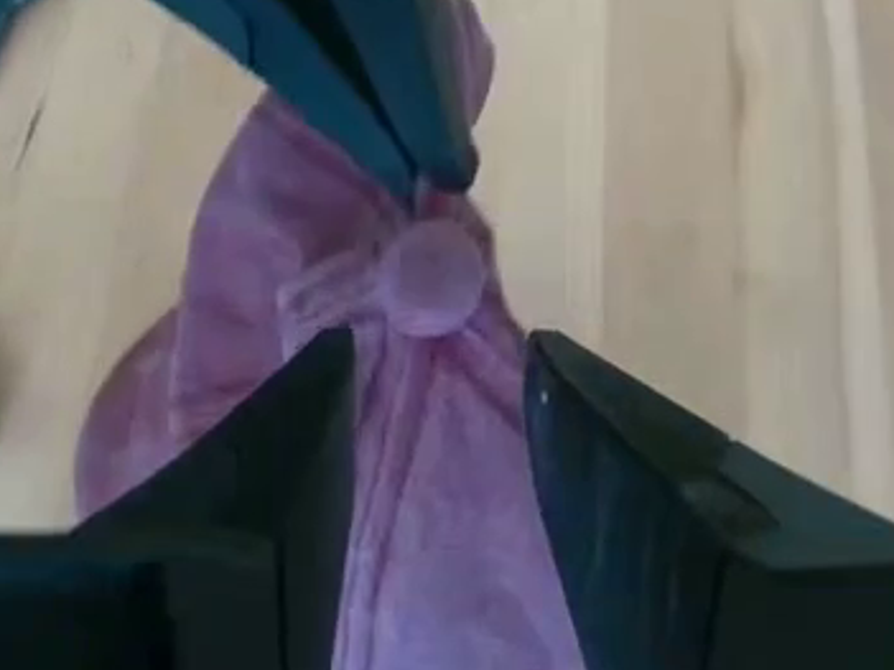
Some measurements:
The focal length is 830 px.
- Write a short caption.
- Robot grippers work on a purple garment with a round button on a wooden table.
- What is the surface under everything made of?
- Everything is on a surface of light-coloured wood.
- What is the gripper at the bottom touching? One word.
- Fabric
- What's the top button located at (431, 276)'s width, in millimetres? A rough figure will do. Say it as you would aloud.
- Sixteen millimetres
